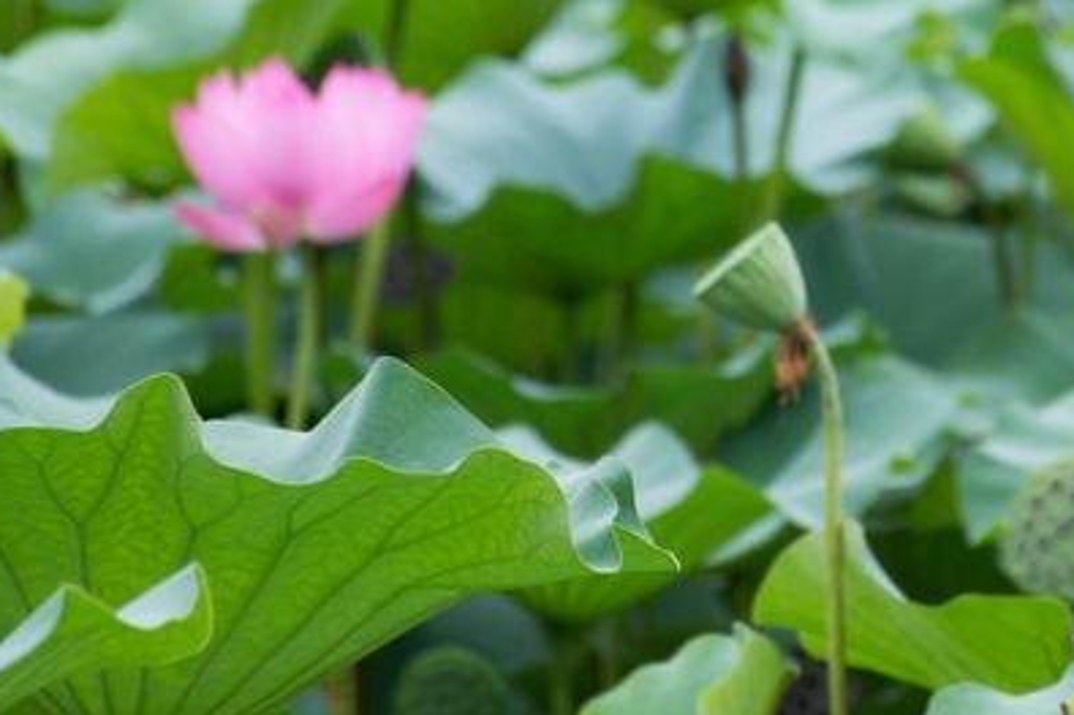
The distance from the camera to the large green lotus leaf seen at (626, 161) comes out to 270 centimetres.
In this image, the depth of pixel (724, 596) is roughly 254 centimetres.
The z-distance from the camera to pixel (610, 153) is 271 centimetres.
